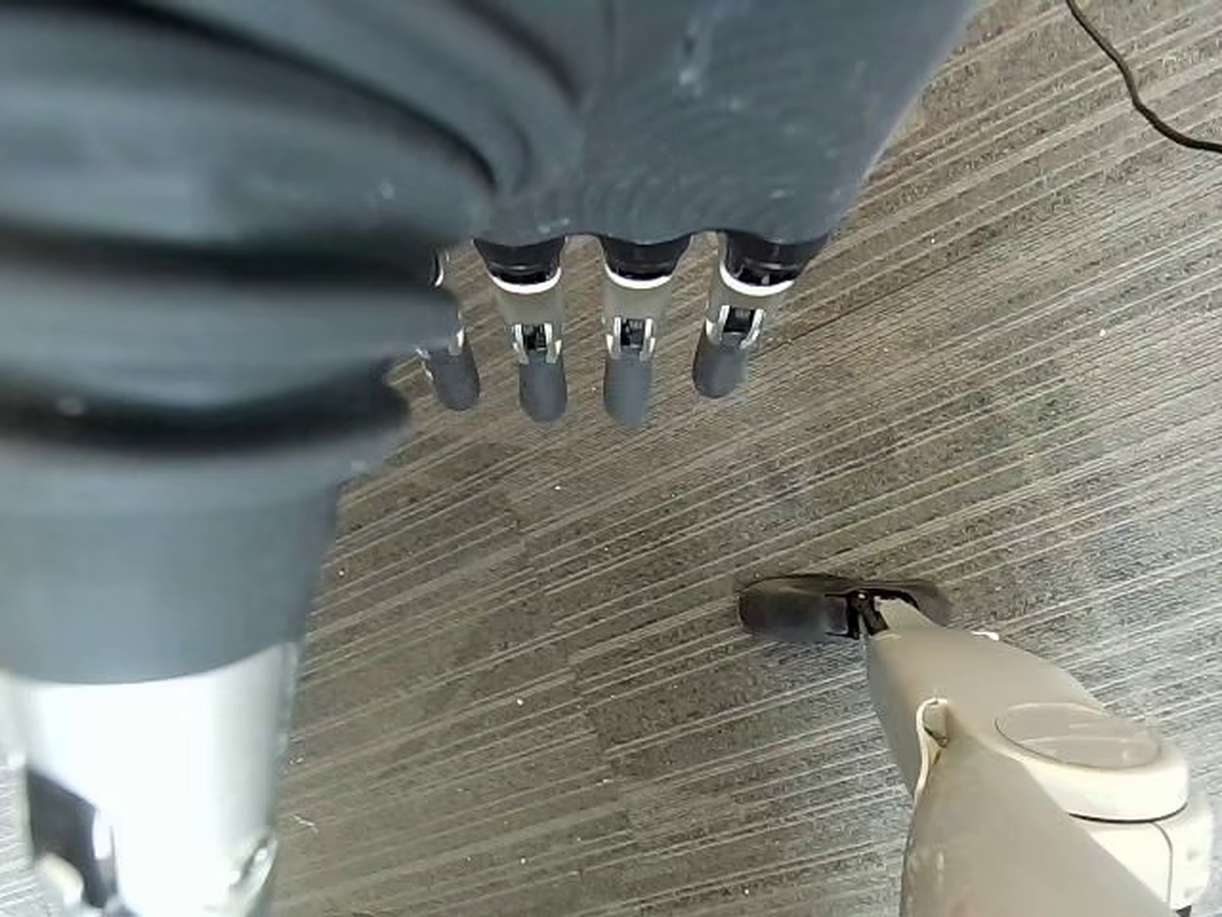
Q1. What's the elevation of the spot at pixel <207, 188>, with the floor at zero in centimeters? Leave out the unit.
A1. 56.9

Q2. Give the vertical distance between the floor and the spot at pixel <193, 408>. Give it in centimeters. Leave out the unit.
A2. 56.5

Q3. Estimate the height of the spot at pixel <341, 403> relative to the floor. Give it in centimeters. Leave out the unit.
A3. 55.2

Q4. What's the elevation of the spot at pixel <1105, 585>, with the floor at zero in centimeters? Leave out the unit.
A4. 0.0

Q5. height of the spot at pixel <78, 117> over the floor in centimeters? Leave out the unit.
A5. 57.6

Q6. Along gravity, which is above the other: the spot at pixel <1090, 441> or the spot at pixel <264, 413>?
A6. spot at pixel <264, 413>

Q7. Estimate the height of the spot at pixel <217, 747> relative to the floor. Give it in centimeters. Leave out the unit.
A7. 55.3

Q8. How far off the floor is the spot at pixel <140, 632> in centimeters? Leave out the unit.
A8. 56.3

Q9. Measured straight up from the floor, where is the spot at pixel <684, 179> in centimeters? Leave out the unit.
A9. 52.2

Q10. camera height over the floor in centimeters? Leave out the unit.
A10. 60.6

